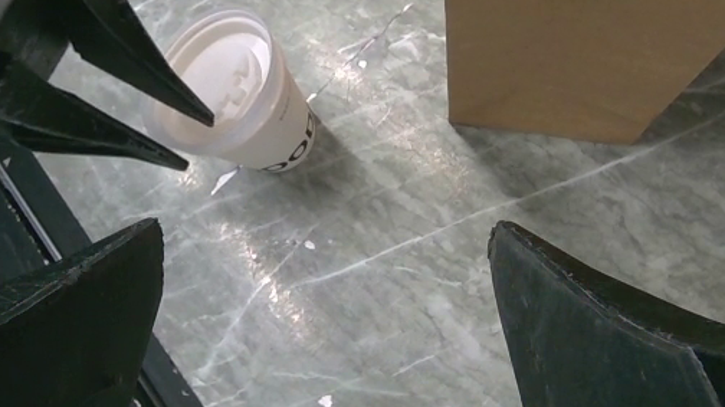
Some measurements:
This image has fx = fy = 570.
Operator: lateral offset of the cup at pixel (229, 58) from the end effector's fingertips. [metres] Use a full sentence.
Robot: For the fingers to line up with the cup at pixel (229, 58), the hand should shift 0.067 m to the left.
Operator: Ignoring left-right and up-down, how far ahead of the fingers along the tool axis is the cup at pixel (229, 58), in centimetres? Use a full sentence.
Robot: In the pointing direction, the distance still to close between the jaws and the cup at pixel (229, 58) is 18.2 cm.
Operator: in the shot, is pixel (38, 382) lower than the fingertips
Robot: Yes.
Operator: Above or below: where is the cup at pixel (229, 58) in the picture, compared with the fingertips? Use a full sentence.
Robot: The cup at pixel (229, 58) appears above the fingertips in the picture.
